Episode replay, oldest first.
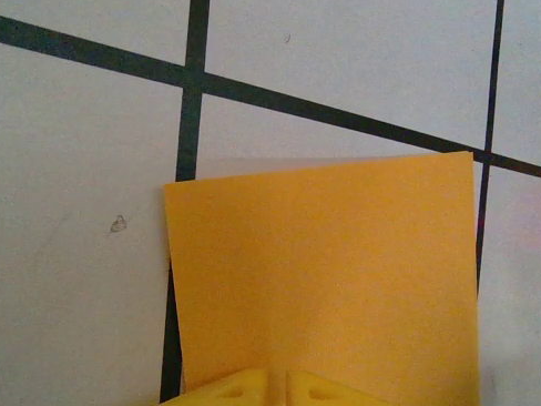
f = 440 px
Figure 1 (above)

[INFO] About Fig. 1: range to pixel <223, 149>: 8.7 cm
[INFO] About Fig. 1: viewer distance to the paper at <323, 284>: 10.1 cm
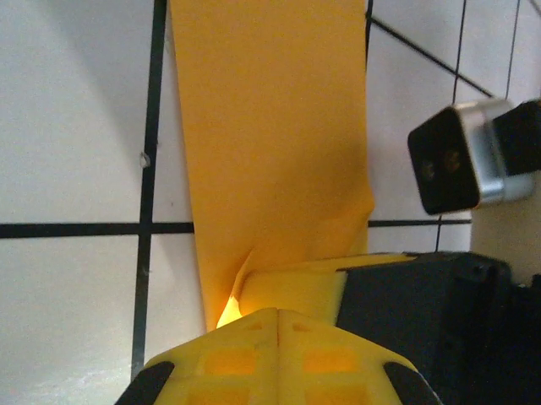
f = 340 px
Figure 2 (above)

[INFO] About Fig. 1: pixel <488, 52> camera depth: 13.8 cm
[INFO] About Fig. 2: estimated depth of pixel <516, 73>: 29.3 cm
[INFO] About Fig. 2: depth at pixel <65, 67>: 8.5 cm
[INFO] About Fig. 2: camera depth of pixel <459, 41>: 22.0 cm
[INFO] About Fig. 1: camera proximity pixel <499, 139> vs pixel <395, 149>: pixel <395, 149>
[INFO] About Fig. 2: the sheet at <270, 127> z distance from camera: 12.9 cm
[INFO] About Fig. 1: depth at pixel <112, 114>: 7.5 cm
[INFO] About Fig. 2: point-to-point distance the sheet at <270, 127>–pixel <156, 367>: 9.3 cm
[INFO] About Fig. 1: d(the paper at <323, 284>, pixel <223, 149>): 3.9 cm
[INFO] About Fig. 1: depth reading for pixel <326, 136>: 10.2 cm
